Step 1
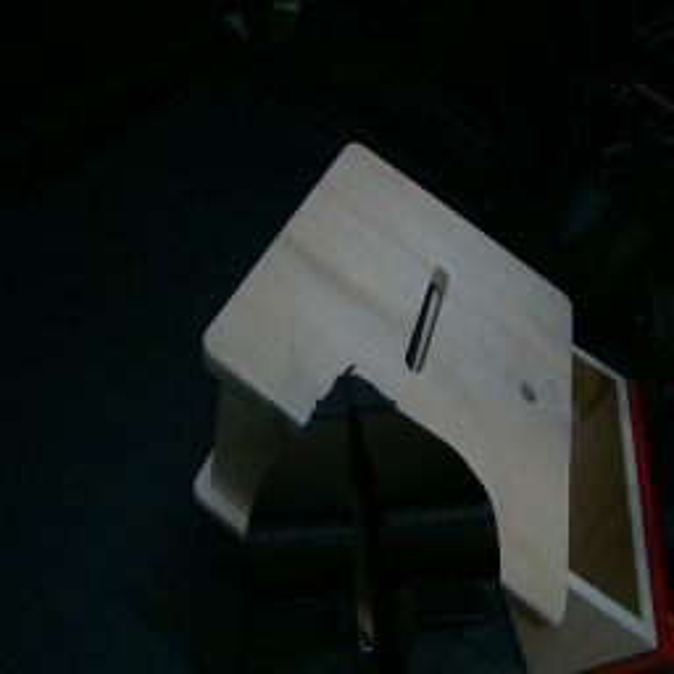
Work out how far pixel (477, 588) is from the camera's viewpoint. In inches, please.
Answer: 2.9 in.
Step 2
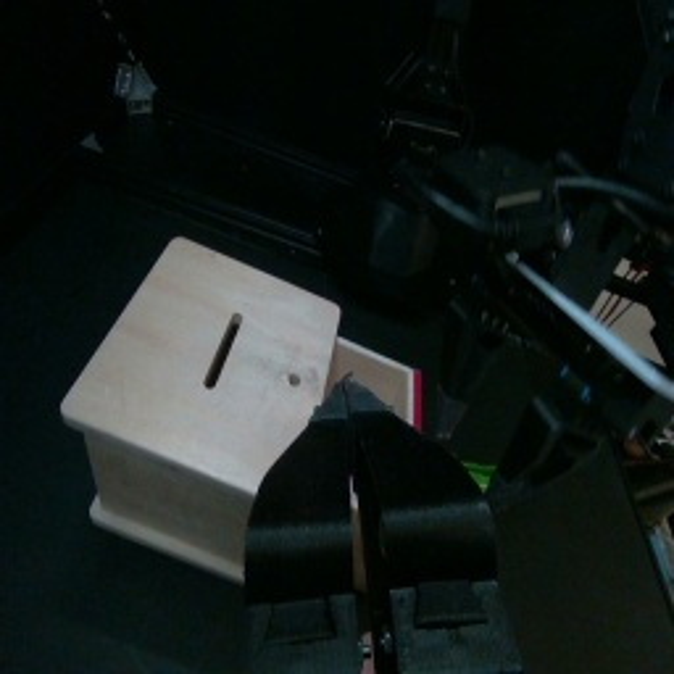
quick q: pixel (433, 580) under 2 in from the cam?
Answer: No.
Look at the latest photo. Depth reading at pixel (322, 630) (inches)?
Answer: 2.8 in.
